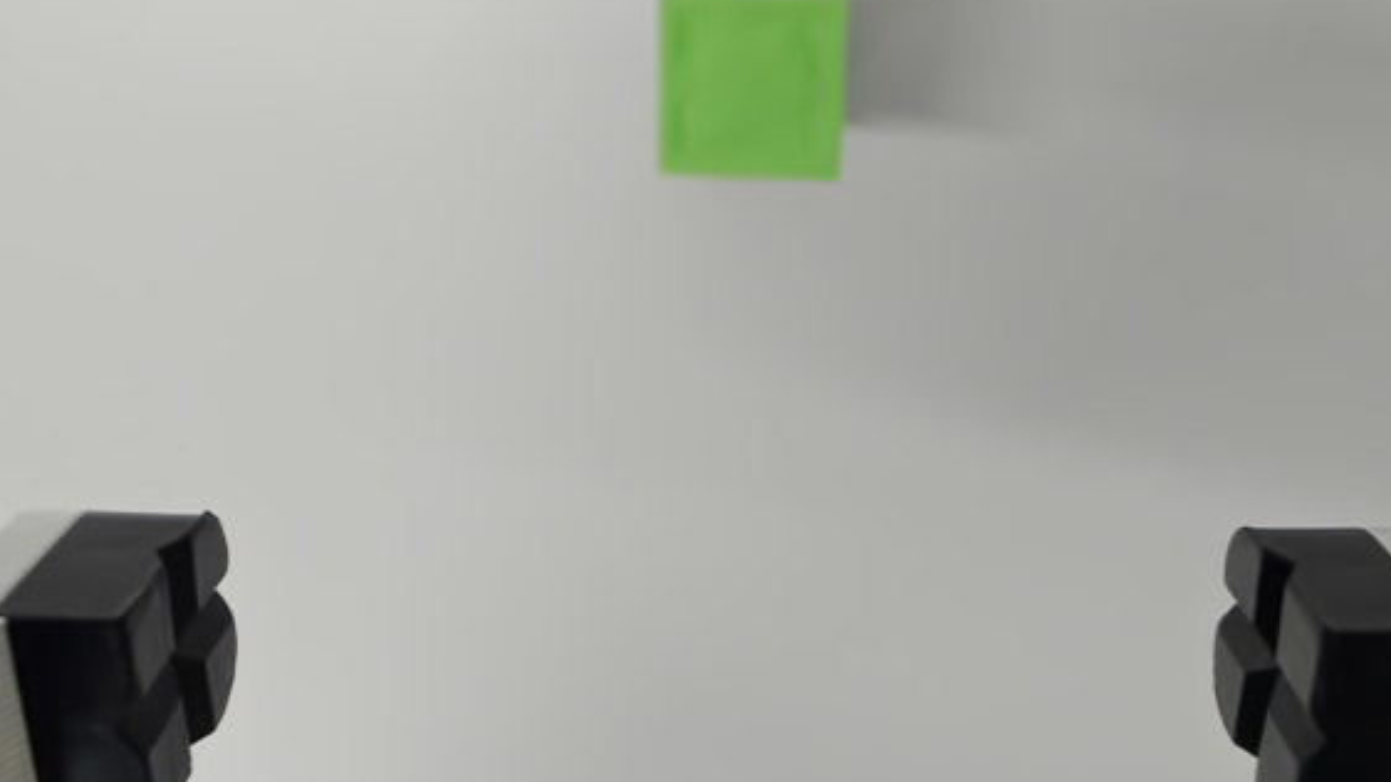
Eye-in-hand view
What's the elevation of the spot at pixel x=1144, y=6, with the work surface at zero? approximately 0.0 cm
